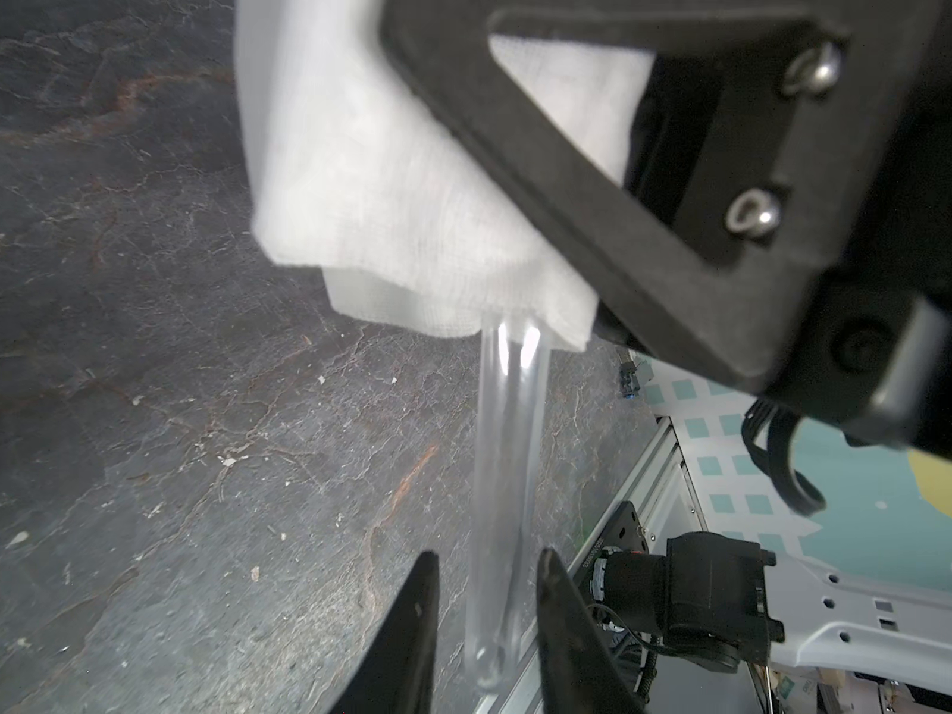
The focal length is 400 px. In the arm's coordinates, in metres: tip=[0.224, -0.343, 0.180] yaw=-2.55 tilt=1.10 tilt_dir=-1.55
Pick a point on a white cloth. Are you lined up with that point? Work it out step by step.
White cloth: pixel (401, 185)
Going straight down, the gripper lands at: (473, 571)
Offset right in the picture ≈ -0.050 m
Offset up in the picture ≈ 0.058 m
Picture right, in the arm's axes = (cos(yaw), sin(yaw)) = (cos(-2.55), sin(-2.55)) = (-0.830, -0.558)
Picture up, in the arm's axes = (-sin(yaw), cos(yaw)) = (0.558, -0.830)
Move = offset right × picture right + offset up × picture up = -0.050 × (-0.830, -0.558) + 0.058 × (0.558, -0.830) = (0.074, -0.020) m
New position = tip + move = (0.224, -0.343) + (0.074, -0.020) = (0.298, -0.363) m
Length of the move = √(0.074² + (-0.020)²) = 0.077 m
Lined up (within 0.02 m)? 0.077 ≥ 0.02, so no
